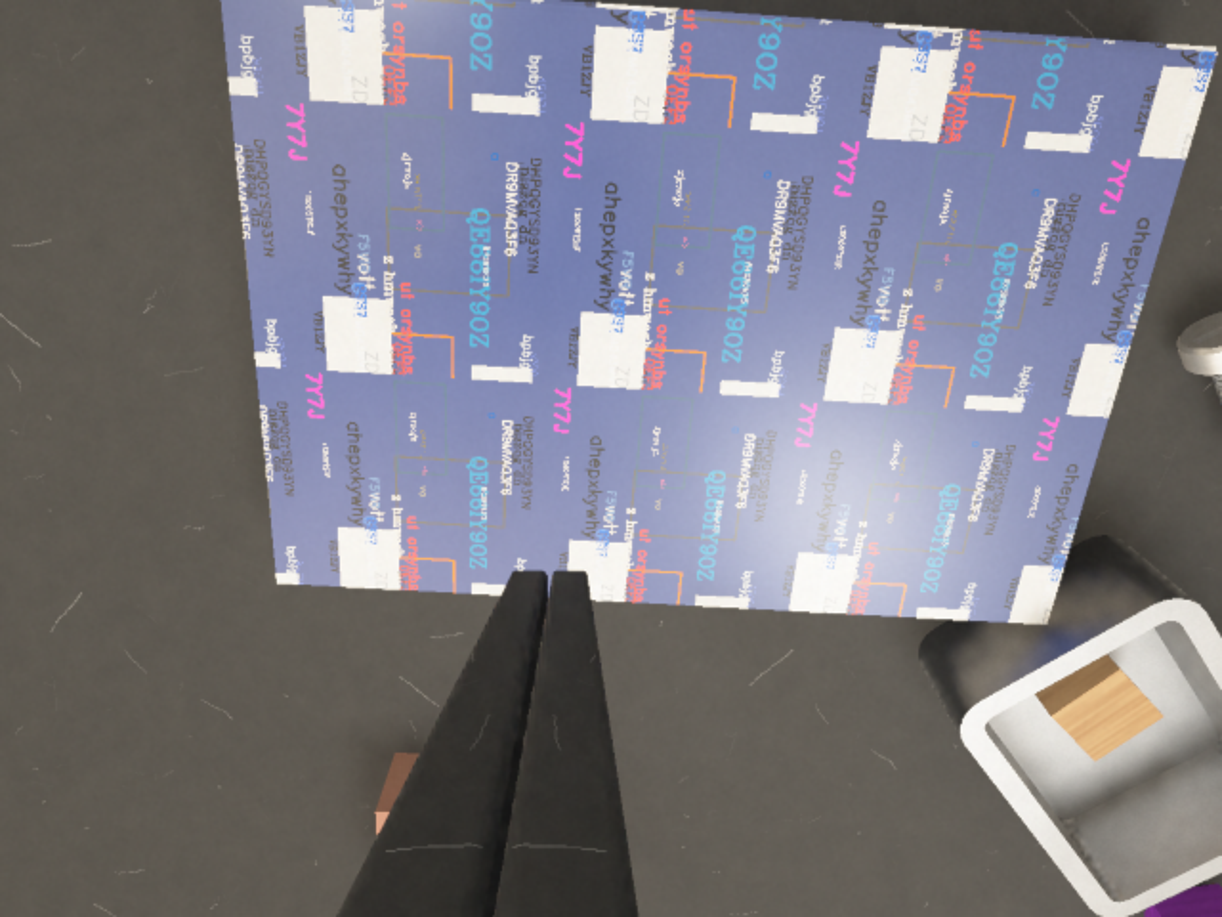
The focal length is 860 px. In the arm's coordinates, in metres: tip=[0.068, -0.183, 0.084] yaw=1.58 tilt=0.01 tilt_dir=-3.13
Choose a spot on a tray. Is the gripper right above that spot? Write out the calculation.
Tray: pixel (1140, 788)
Going straight down, the gripper lands at: (572, 413)
Gap right in the image ≈ 0.205 m
Gap up in the image ≈ -0.150 m
Image right, in the arm's axes = (cos(yaw), sin(yaw)) = (cos(1.58), sin(1.58)) = (-0.009, 1.000)
Image up, in the arm's axes = (-sin(yaw), cos(yaw)) = (-1.000, -0.009)
Move = gap right · image right + gap up · image up = 0.205 · (-0.009, 1.000) + (-0.150) · (-1.000, -0.009) = (0.148, 0.206) m
New position = tip + move = (0.068, -0.183) + (0.148, 0.206) = (0.216, 0.023) m
Length of the move = √(0.148² + 0.206²) = 0.254 m
Lined up (within 0.02 m)? 0.254 ≥ 0.02, so no
